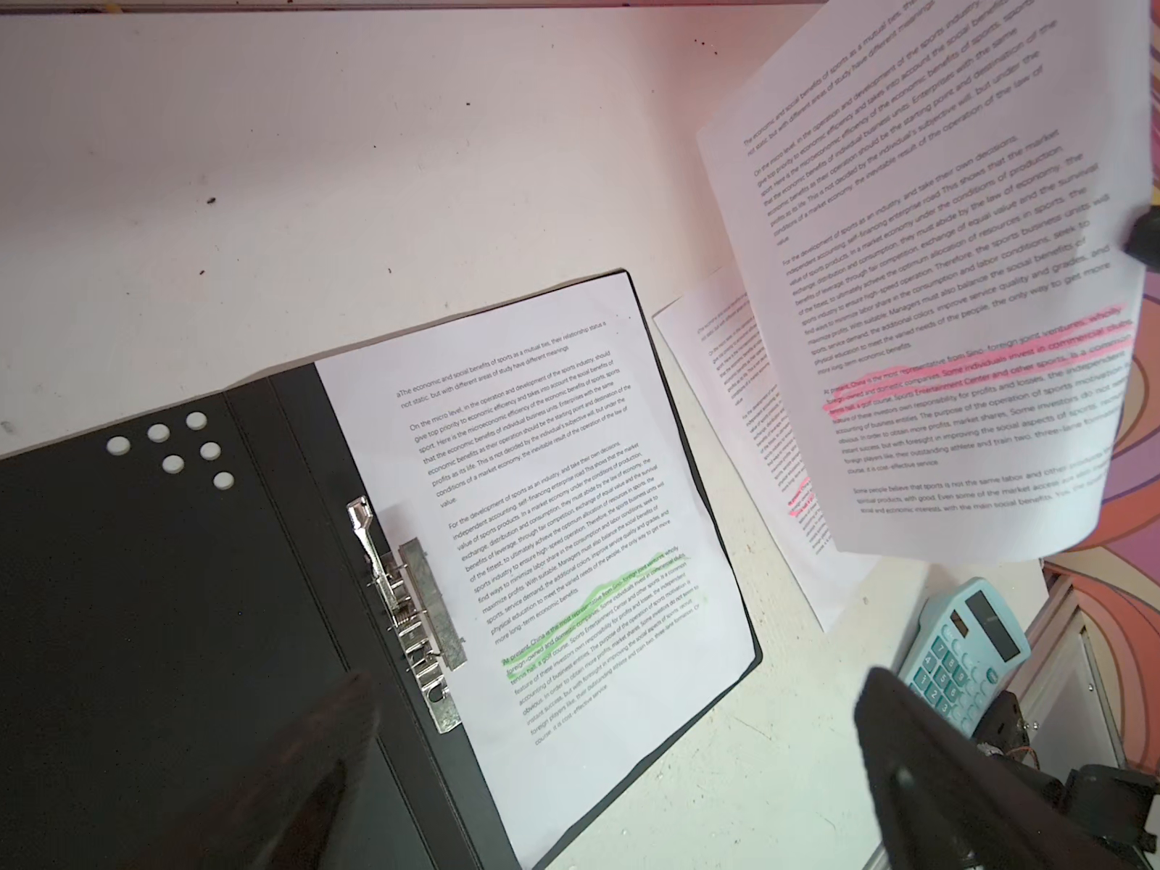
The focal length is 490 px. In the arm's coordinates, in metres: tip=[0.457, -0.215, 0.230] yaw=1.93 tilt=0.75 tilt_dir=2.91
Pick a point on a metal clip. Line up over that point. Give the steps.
Metal clip: at (407, 587)
Going straight down, the gripper lands at: (438, 577)
Gap right in the picture ≈ -0.013 m
Gap up in the picture ≈ -0.007 m
Picture right, in the arm's axes = (cos(yaw), sin(yaw)) = (cos(1.93), sin(1.93)) = (-0.352, 0.936)
Picture up, in the arm's axes = (-sin(yaw), cos(yaw)) = (-0.936, -0.352)
Move = gap right × picture right + gap up × picture up = -0.013 × (-0.352, 0.936) + (-0.007) × (-0.936, -0.352) = (0.011, -0.010) m
Target = tip + move = (0.457, -0.215) + (0.011, -0.010) = (0.468, -0.225) m
Distance to move = √(0.011² + (-0.010)²) = 0.015 m
Lined up before the move (within 0.02 m)? 0.015 < 0.02, so yes
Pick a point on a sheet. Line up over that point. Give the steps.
Sheet: at (929, 152)
Going straight down, the gripper lands at: (438, 577)
Gap right in the picture ≈ 0.192 m
Gap up in the picture ≈ 0.192 m
Picture right, in the arm's axes = (cos(yaw), sin(yaw)) = (cos(1.93), sin(1.93)) = (-0.352, 0.936)
Picture up, in the arm's axes = (-sin(yaw), cos(yaw)) = (-0.936, -0.352)
Move = gap right × picture right + gap up × picture up = 0.192 × (-0.352, 0.936) + 0.192 × (-0.936, -0.352) = (-0.247, 0.112) m
Target = tip + move = (0.457, -0.215) + (-0.247, 0.112) = (0.210, -0.103) m
Distance to move = √((-0.247)² + 0.112²) = 0.271 m
Lined up before the move (within 0.02 m)? 0.271 ≥ 0.02, so no
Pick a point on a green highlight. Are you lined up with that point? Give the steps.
Green highlight: at (533, 657)
Going straight down, the gripper lands at: (438, 577)
Gap right in the picture ≈ 0.062 m
Gap up in the picture ≈ -0.052 m
Picture right, in the arm's axes = (cos(yaw), sin(yaw)) = (cos(1.93), sin(1.93)) = (-0.352, 0.936)
Picture up, in the arm's axes = (-sin(yaw), cos(yaw)) = (-0.936, -0.352)
Move = gap right × picture right + gap up × picture up = 0.062 × (-0.352, 0.936) + (-0.052) × (-0.936, -0.352) = (0.027, 0.076) m
Target = tip + move = (0.457, -0.215) + (0.027, 0.076) = (0.484, -0.139) m
Distance to move = √(0.027² + 0.076²) = 0.081 m
Lined up (within 0.02 m)? 0.081 ≥ 0.02, so no
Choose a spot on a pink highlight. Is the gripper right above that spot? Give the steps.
Pink highlight: at (895, 382)
Going straight down, the gripper lands at: (438, 577)
Gap right in the picture ≈ 0.228 m
Gap up in the picture ≈ 0.099 m
Picture right, in the arm's axes = (cos(yaw), sin(yaw)) = (cos(1.93), sin(1.93)) = (-0.352, 0.936)
Picture up, in the arm's axes = (-sin(yaw), cos(yaw)) = (-0.936, -0.352)
Move = gap right × picture right + gap up × picture up = 0.228 × (-0.352, 0.936) + 0.099 × (-0.936, -0.352) = (-0.173, 0.179) m
Target = tip + move = (0.457, -0.215) + (-0.173, 0.179) = (0.284, -0.036) m
Distance to move = √((-0.173)² + 0.179²) = 0.249 m
Lined up (within 0.02 m)? 0.249 ≥ 0.02, so no
